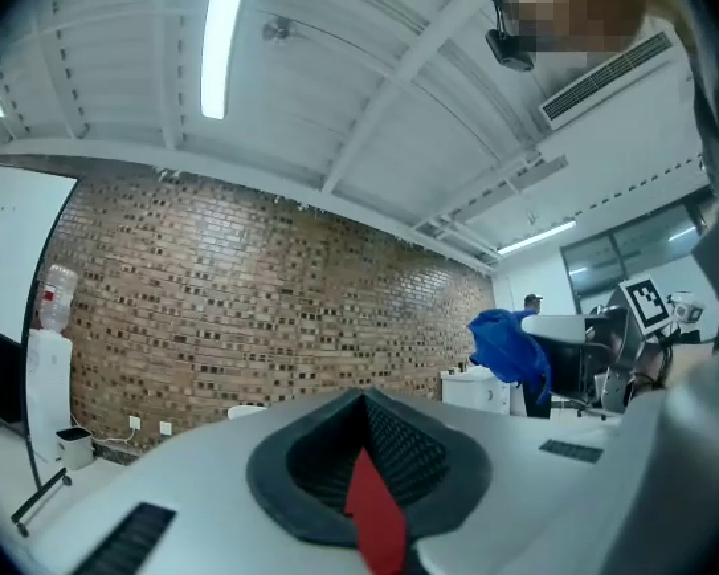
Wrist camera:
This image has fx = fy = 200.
Estimate the distance between the camera and the point at (513, 138).
1) 0.33 meters
2) 0.15 meters
3) 0.71 meters
4) 1.52 meters
-> 4
I want to know how far the point at (432, 296) is from the camera.
1) 2.69 meters
2) 4.69 meters
3) 1.54 meters
-> 1
Along the viewing direction, how far away is the point at (242, 251)?
1) 1.11 meters
2) 2.33 meters
3) 1.61 meters
4) 3.36 meters
-> 3
Let me know whether the point at (367, 334) is farther from the camera than 1 meter.
1) Yes
2) No
-> 1
Is the point at (413, 257) nearer the camera than the point at (322, 277), or is it the reverse?
1) the point at (413, 257)
2) the point at (322, 277)
-> 2
For this image, determine the depth of the point at (264, 113).
1) 2.04 meters
2) 1.45 meters
-> 2
Determine the distance from the point at (367, 334) to the point at (413, 257).
1) 6.03 meters
2) 2.82 meters
3) 12.92 meters
4) 1.32 meters
-> 4
